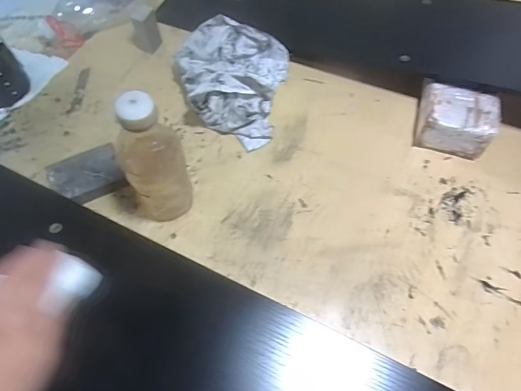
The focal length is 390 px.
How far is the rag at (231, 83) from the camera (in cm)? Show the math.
Endpoints: (174, 56), (270, 112)
Real size ≈ 18.0 cm
Size in the image = sqrt((270 - 174)^2 + (112 - 56)^2) = 111 px
Depth = focal length * real size / size in the image = 390 * 18.0 / 111 = 63.2 cm
